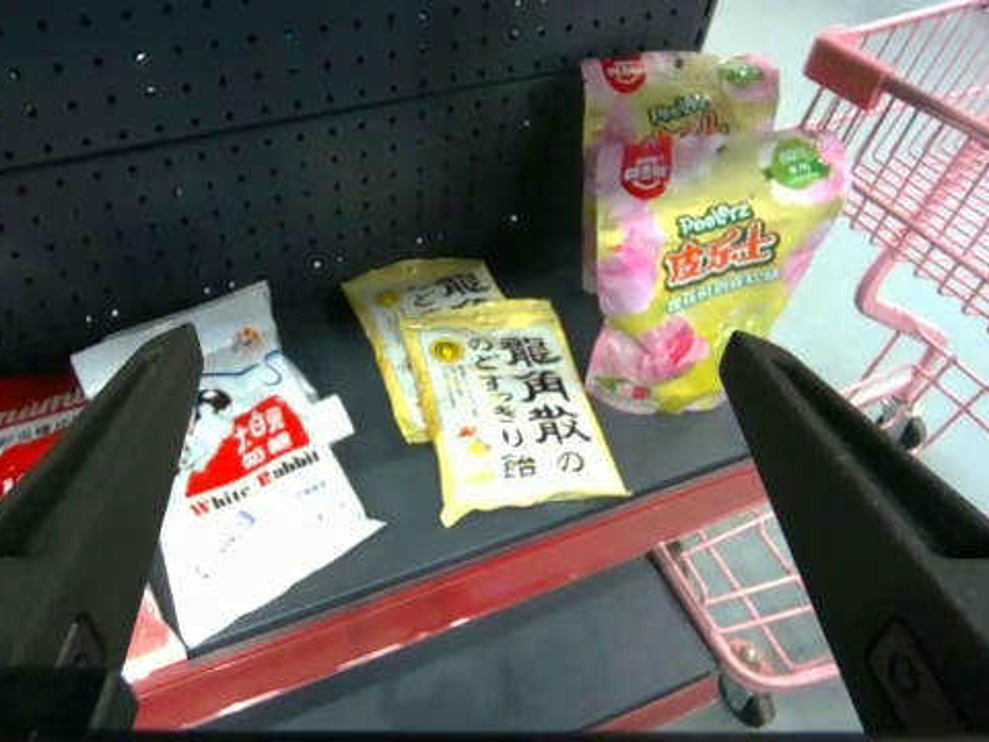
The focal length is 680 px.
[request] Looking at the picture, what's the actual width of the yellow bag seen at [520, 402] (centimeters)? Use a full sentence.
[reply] The yellow bag seen at [520, 402] has a width of 12 cm.
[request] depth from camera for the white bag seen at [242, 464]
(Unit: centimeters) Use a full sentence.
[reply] Relative to the camera, the white bag seen at [242, 464] sits at a depth of 44 cm.
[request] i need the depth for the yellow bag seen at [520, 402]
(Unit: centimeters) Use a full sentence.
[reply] The camera is separated from the yellow bag seen at [520, 402] by 49 cm.
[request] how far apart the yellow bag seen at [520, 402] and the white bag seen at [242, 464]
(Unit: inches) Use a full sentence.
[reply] distance from the yellow bag seen at [520, 402] to the white bag seen at [242, 464] is roughly 8 in
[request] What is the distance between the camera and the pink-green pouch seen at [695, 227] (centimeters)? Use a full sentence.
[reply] Relative to the camera, the pink-green pouch seen at [695, 227] sits at a depth of 44 cm.
